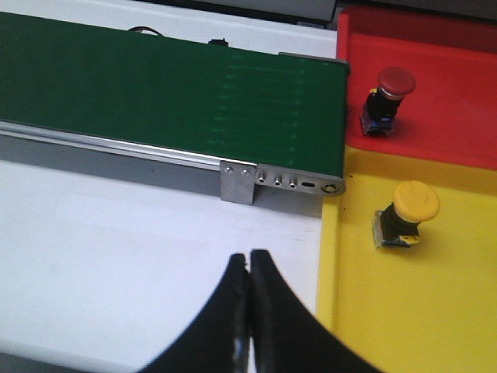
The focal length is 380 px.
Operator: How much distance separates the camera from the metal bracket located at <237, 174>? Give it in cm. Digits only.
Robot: 35.3
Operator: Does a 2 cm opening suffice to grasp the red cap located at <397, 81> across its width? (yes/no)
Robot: no
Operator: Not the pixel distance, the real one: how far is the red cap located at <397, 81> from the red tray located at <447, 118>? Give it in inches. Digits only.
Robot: 4.9
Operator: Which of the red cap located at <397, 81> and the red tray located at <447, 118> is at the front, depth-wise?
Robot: red cap
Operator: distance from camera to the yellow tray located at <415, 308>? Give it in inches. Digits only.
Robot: 13.5
